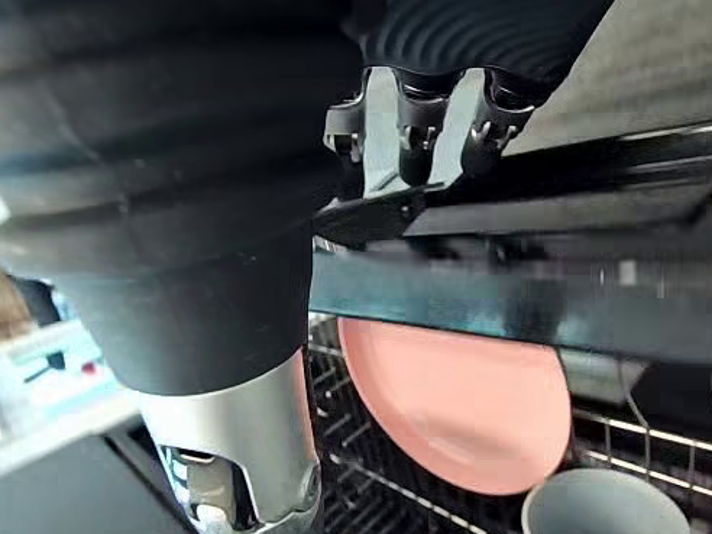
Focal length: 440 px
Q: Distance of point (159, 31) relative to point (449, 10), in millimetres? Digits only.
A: 41
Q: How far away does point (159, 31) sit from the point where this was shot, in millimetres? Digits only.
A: 45
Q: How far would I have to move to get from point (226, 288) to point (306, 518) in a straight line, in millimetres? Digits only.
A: 45
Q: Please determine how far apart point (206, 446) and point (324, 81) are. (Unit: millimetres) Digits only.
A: 55
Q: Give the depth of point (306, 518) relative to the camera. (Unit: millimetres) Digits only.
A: 76
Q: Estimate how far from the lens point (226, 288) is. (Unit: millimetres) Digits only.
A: 60
